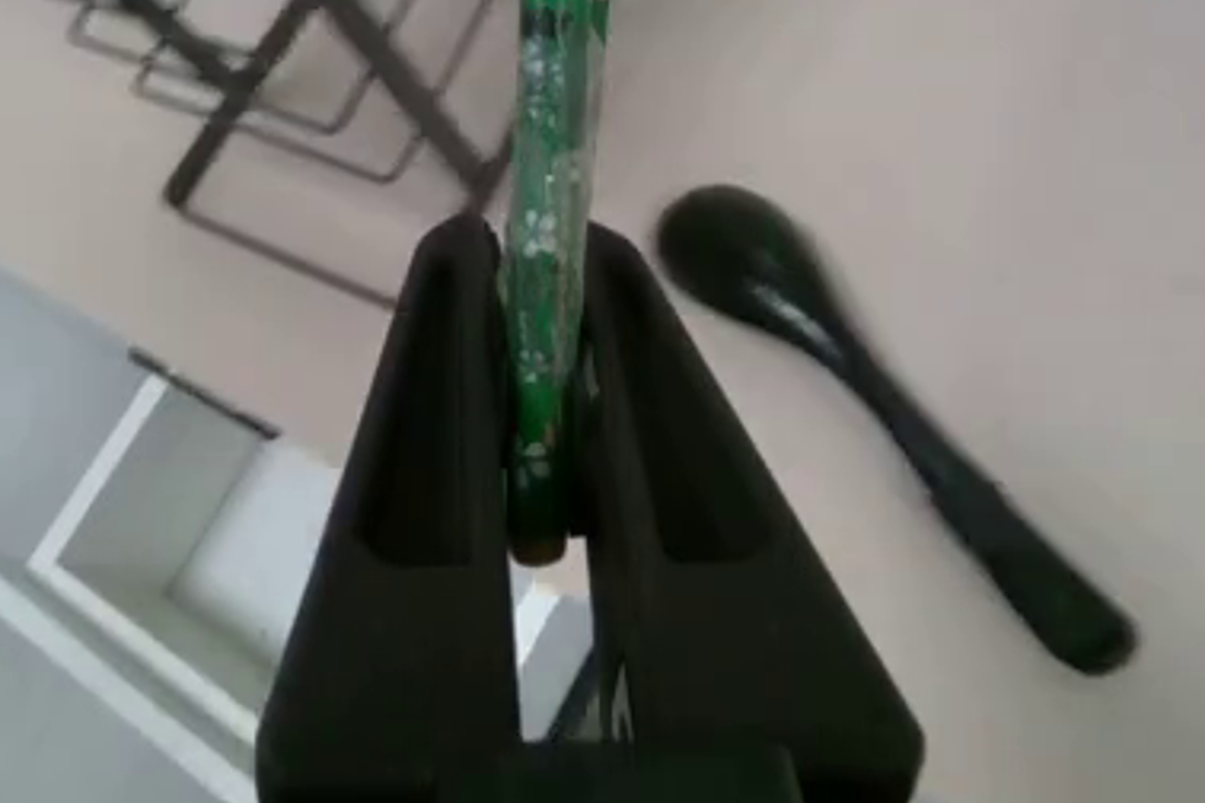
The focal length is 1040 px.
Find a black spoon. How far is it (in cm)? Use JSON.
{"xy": [747, 266], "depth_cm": 29.4}
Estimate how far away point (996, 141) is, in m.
0.31
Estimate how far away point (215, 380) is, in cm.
35.8
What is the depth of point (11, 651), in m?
1.30
